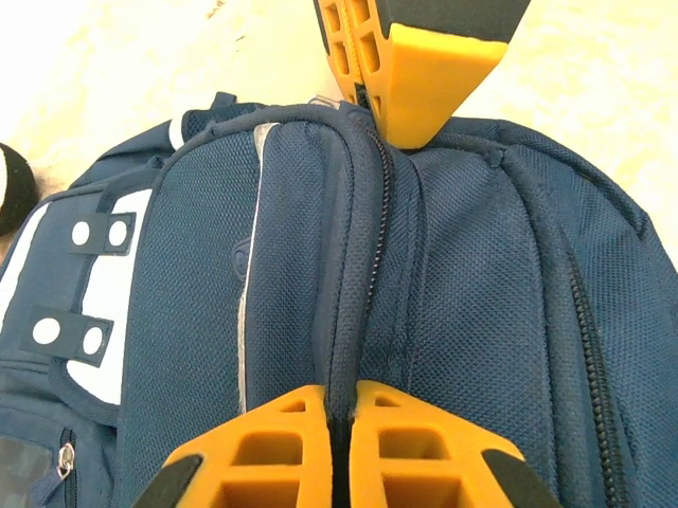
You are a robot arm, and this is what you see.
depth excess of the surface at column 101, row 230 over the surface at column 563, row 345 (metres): 0.130
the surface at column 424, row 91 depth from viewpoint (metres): 0.115
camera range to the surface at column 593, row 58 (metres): 0.256
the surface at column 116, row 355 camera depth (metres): 0.211
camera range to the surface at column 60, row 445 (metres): 0.220
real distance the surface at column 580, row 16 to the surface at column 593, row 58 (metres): 0.037
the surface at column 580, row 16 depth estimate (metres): 0.271
